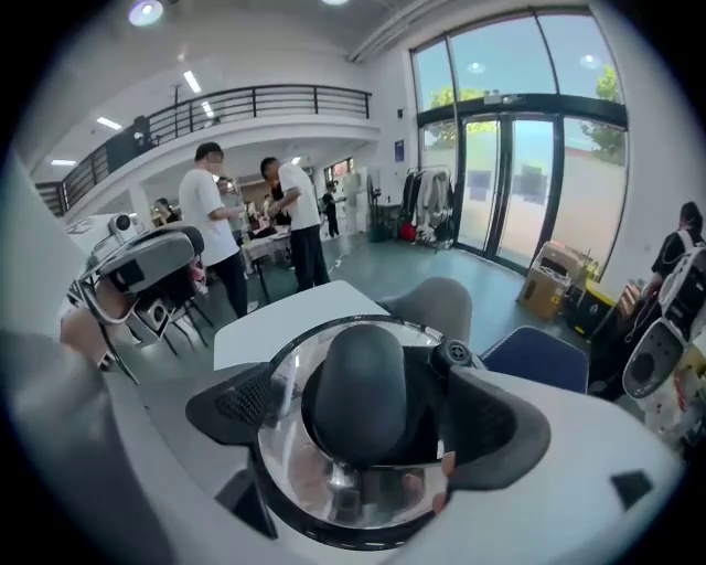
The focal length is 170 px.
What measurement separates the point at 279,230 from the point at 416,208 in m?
2.75

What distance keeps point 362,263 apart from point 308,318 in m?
2.50

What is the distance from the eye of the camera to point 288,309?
0.69 m

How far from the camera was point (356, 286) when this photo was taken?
2390 mm

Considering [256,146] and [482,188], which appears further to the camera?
[256,146]

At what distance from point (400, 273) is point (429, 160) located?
275.3 centimetres

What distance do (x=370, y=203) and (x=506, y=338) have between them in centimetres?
423.9

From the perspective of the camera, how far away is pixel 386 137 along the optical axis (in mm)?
3397

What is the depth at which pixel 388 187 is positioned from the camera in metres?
4.08

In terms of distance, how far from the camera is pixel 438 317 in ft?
2.26

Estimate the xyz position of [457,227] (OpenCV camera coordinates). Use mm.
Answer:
(2104, -1227, 3100)

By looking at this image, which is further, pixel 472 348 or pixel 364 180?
pixel 364 180

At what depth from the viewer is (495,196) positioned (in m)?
2.18

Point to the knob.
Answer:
(359, 387)

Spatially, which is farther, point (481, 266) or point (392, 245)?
point (392, 245)

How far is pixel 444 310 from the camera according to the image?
2.242 ft

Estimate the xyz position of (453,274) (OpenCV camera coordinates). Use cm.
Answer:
(156.4, -19.4, 247.5)

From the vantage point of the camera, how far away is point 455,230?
3148 mm
